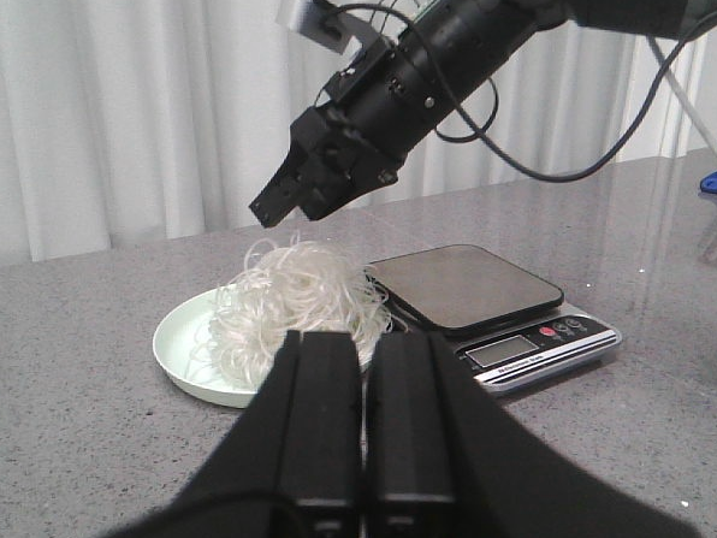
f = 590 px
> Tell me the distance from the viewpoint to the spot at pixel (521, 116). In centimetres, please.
Around 95.3 cm.
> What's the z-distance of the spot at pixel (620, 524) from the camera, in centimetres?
Around 6.2 cm.
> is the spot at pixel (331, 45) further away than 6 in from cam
Yes.
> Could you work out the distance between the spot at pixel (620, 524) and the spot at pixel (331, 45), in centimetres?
Around 34.1 cm.
